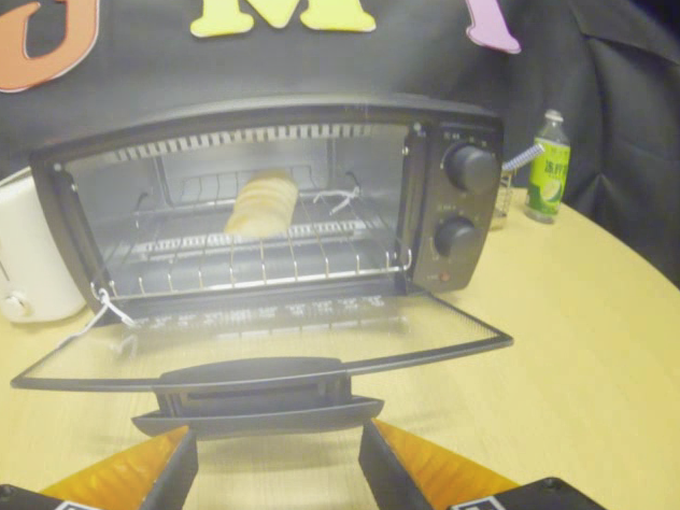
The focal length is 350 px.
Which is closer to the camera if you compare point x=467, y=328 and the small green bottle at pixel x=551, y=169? point x=467, y=328
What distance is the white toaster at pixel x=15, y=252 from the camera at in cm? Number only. 20.1
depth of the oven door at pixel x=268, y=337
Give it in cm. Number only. 27.2
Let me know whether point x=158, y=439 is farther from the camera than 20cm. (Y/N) N.
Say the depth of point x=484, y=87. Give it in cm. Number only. 63.7
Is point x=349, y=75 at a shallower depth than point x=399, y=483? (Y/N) N.
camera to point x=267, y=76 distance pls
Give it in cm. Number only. 52.6
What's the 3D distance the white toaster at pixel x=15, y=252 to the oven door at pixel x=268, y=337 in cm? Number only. 23.7
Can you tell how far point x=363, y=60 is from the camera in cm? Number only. 55.4
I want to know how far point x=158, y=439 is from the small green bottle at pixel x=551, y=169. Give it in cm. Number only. 58.8
